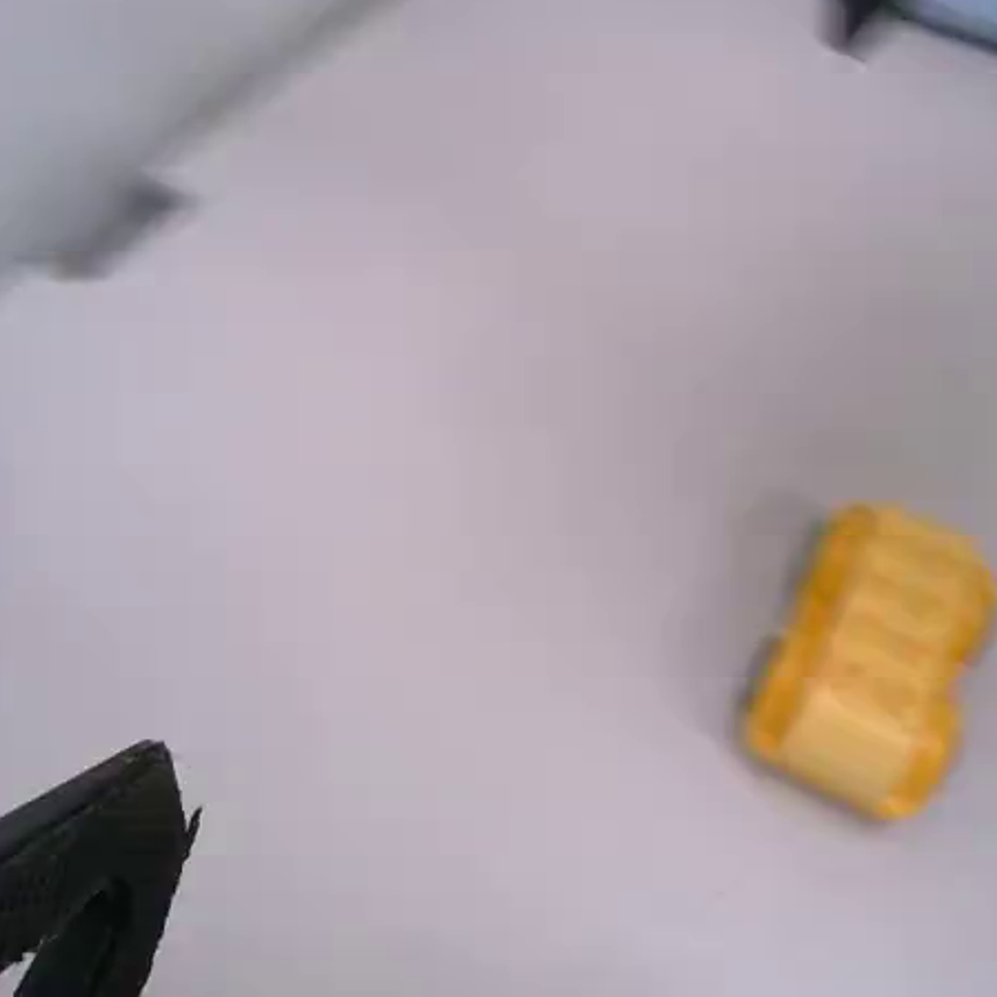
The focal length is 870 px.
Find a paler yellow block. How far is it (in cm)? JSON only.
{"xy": [851, 709], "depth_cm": 25.5}
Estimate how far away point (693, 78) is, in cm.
48.5
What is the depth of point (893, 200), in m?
0.436
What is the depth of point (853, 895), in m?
0.262
